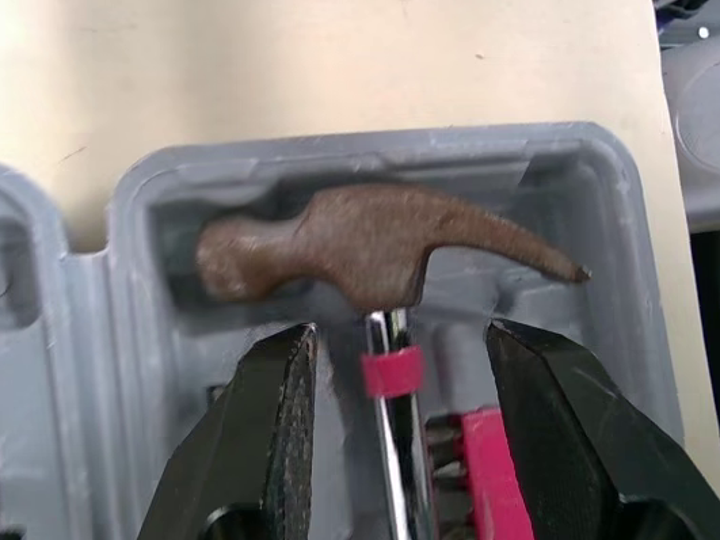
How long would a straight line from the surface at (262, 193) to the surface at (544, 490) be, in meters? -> About 0.074 m apart.
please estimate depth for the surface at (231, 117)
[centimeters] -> Its depth is about 12.6 cm.
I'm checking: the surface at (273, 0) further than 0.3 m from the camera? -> No.
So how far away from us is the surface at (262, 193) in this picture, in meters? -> I'd say 0.110 m.
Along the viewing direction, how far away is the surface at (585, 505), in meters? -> Maybe 0.063 m.
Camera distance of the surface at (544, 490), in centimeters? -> It's roughly 7.5 cm from the lens.
